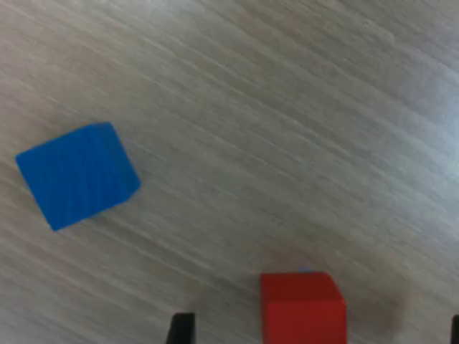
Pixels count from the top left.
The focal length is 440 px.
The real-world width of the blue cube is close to 32 millimetres.
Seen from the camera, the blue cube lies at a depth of 131 millimetres.
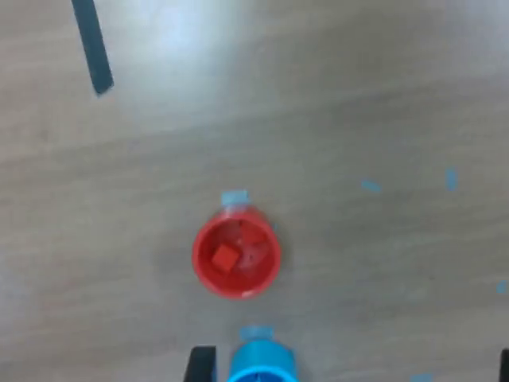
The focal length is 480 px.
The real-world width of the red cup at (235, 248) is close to 96 millimetres.
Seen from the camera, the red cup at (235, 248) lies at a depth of 585 millimetres.
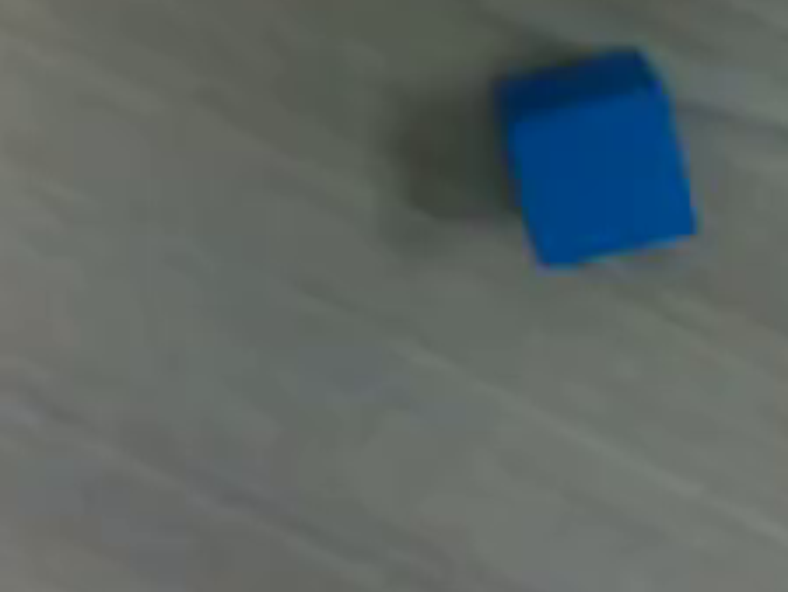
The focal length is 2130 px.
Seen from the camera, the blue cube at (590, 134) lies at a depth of 325 millimetres.
